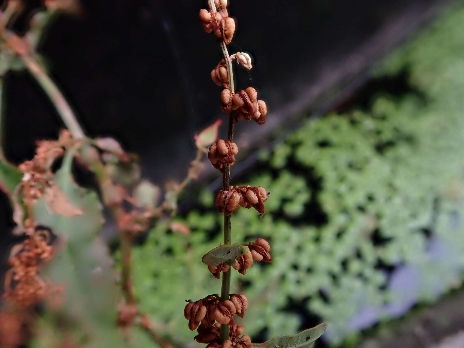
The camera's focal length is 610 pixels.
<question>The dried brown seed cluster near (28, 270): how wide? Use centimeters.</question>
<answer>My estimate is 1.0 centimetres.</answer>
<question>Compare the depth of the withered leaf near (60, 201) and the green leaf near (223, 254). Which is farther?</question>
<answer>The withered leaf sits farther back.</answer>
